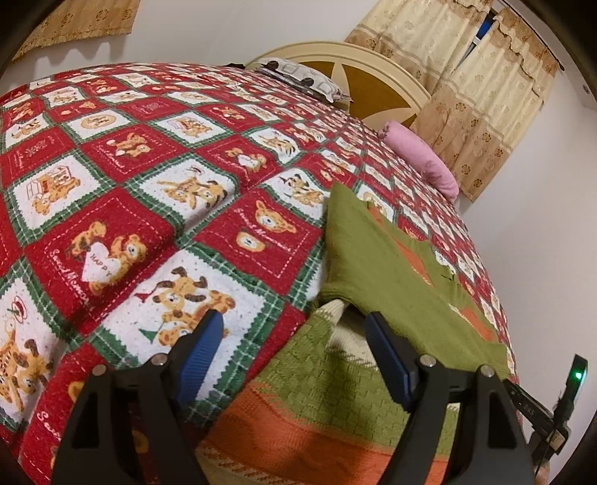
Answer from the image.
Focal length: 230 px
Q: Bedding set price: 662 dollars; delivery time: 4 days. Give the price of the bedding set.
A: 662 dollars
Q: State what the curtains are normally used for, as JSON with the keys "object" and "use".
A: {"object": "curtains", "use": "covering a window to block light and give privacy"}
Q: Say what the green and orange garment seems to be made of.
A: It seems to be made of knitted yarn.
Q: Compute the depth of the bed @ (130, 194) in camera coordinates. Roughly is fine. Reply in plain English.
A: 5 inches, roughly.
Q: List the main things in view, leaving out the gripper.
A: Bed, headboard, pillows, curtains, folded garment
